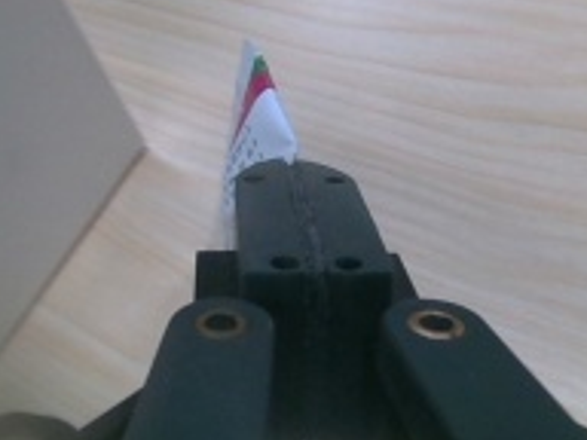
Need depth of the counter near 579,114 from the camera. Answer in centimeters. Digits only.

19.9

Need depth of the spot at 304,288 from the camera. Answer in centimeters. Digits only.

8.5

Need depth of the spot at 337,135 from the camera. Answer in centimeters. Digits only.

21.2

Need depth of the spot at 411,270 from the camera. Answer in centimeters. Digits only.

18.3

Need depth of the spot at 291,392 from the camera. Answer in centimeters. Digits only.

8.7

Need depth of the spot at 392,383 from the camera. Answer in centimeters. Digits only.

7.3

